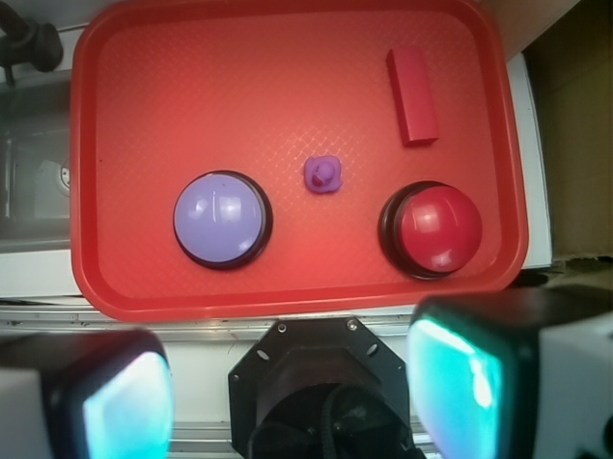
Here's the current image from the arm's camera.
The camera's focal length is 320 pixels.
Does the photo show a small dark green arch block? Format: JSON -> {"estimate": false}
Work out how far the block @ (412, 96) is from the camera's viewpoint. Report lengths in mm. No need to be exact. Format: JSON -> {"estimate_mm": 291}
